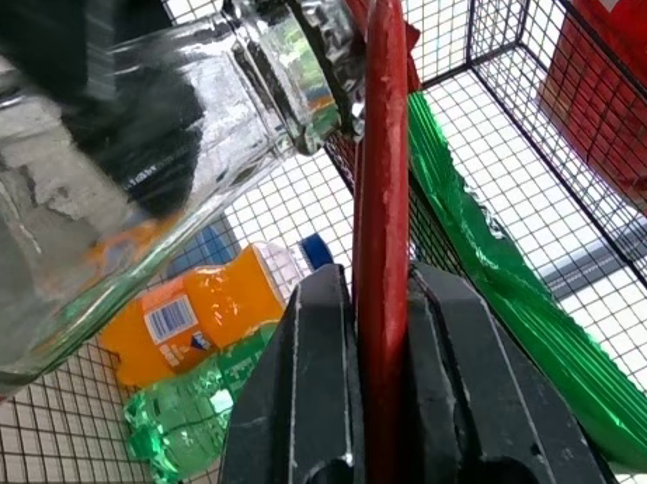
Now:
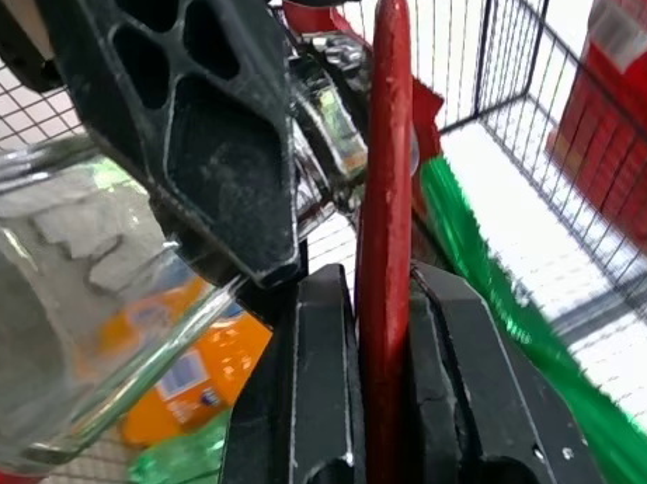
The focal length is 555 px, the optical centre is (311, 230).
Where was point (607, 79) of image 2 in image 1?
[594, 19]
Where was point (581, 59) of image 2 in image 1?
[570, 1]
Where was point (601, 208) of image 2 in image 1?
[587, 154]
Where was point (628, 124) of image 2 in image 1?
[613, 66]
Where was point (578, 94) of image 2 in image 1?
[567, 39]
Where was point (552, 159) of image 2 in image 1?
[541, 107]
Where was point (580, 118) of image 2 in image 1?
[568, 63]
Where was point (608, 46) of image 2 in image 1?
out of view
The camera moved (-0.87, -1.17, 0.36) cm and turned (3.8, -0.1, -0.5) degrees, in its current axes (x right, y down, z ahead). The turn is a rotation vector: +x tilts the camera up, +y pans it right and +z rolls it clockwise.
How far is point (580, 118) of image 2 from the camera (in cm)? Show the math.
In image 1: (568, 63)
Lens distortion: small
With the camera's turn undone = (568, 63) rotated by (-3.8, 0.1, 0.5) degrees = (566, 104)
Parallax in x = 566 − 580 = -14 px
Pixels from centre = 566 − 311 = 255 px
Depth = (focal length × move right − pixels from centre × move ahead) ÷ parallax = (555 × (-0.87) − 255 × 0.36) ÷ (-14) = (-482.85 − 91.8) ÷ (-14) = -574.65 ÷ (-14) = 41.0 cm
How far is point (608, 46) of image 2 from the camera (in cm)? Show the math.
In image 1: out of view, so can't triangulate
Depth by eye ≈ 35.7 cm
